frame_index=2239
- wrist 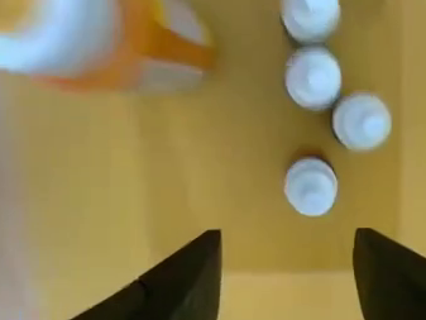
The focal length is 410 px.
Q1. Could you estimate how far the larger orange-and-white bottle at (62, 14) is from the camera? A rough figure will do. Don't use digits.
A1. seventy-one millimetres

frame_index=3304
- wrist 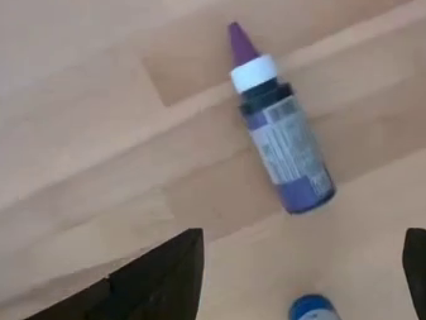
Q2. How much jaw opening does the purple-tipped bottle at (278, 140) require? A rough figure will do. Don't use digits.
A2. thirty-four millimetres

